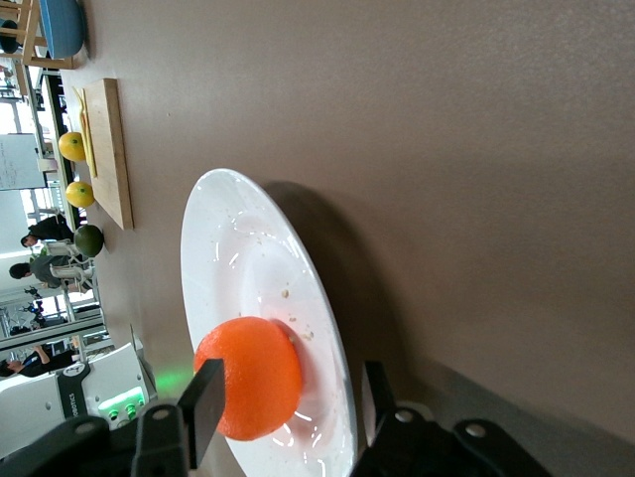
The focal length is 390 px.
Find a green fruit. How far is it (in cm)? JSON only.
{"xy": [89, 238], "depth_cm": 96.9}
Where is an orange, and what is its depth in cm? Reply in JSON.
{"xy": [263, 378], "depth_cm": 21.3}
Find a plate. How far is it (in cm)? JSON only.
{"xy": [245, 262], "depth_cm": 28.0}
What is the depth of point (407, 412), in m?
0.114
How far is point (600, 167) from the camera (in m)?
0.105
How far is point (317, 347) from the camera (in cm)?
21.8
